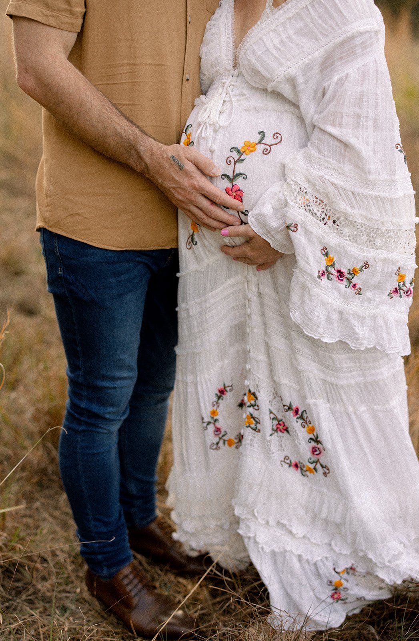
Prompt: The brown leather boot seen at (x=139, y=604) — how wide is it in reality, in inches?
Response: About 4.1 in across.

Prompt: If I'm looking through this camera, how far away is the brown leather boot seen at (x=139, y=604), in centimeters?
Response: About 185.2 cm.

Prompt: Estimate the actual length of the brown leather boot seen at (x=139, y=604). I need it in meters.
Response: Best guess, 0.270 m.

